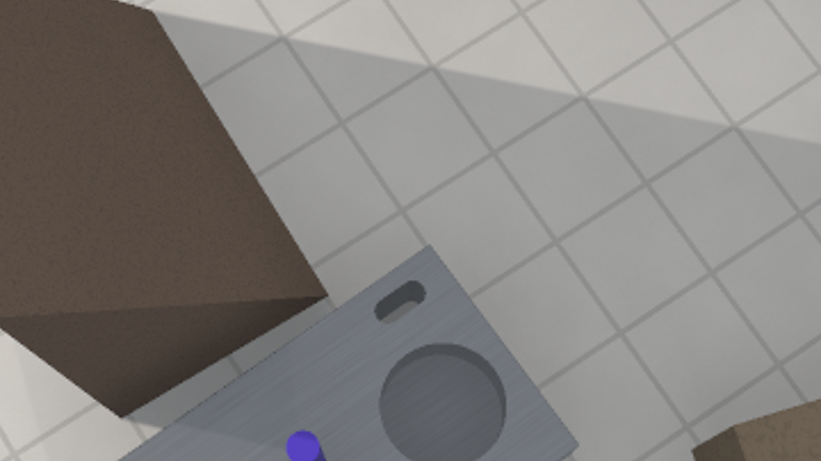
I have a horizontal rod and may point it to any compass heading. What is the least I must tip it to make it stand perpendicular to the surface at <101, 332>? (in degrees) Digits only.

0

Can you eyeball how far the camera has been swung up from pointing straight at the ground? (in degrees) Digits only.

16

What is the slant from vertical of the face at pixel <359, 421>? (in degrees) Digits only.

90

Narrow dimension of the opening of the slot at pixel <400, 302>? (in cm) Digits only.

0.8

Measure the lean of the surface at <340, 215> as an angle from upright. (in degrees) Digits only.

90

